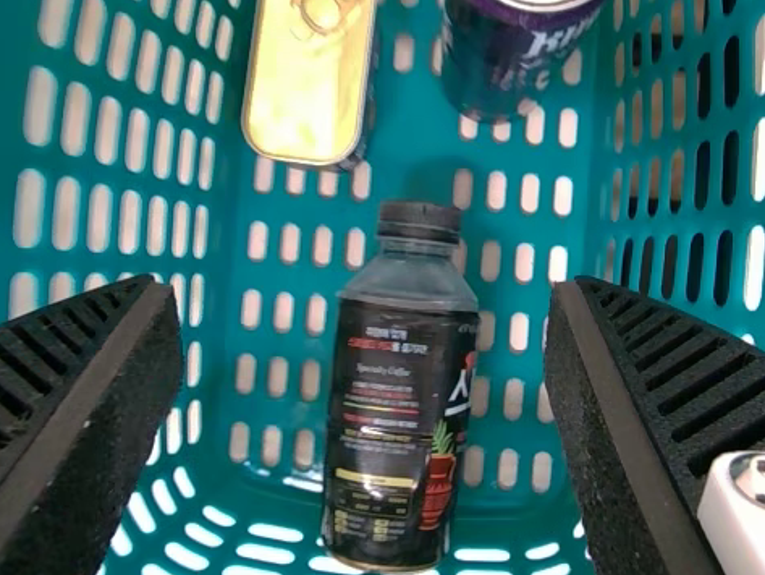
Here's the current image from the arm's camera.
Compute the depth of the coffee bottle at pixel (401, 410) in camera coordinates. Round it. The depth is 0.27 m.
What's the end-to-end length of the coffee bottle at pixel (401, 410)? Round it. close to 0.16 m
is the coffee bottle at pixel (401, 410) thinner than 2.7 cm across no
